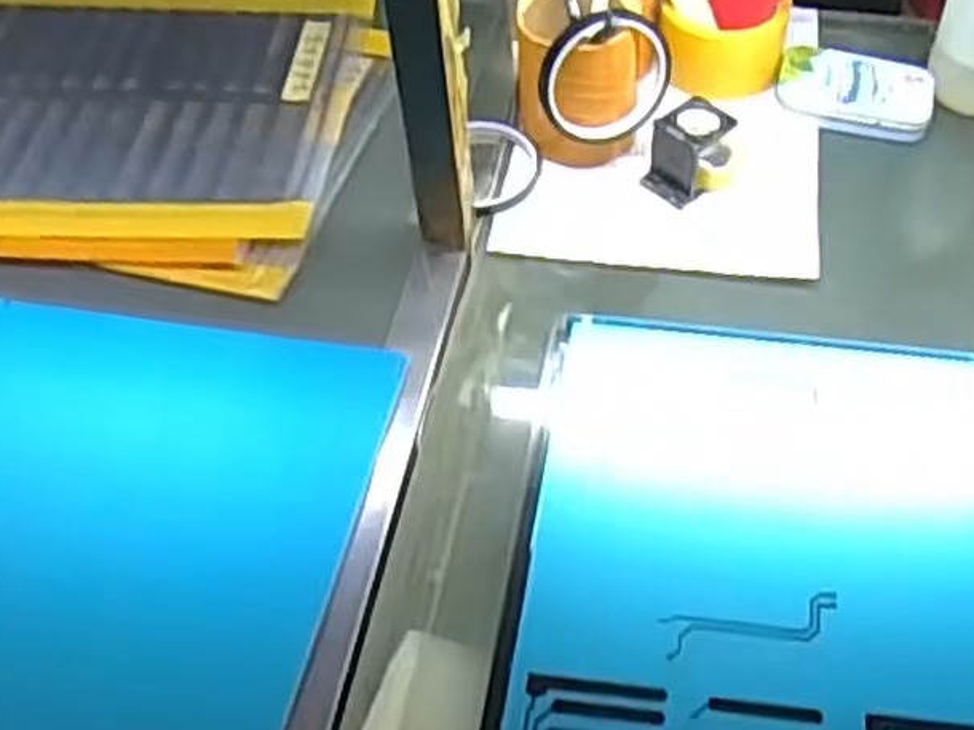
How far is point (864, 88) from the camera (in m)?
0.77
